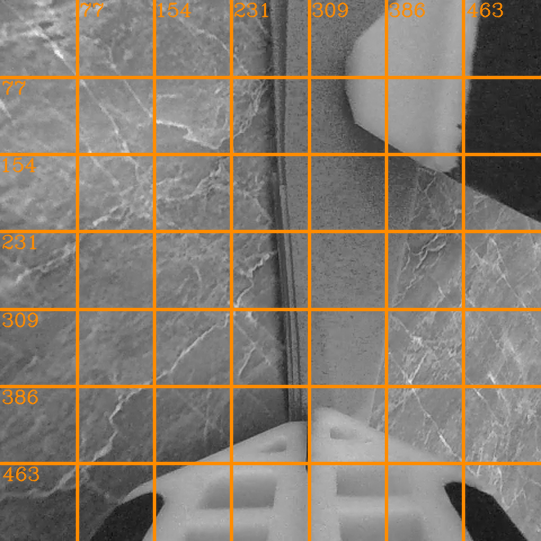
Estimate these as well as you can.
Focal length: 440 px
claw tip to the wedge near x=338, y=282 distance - 3 cm
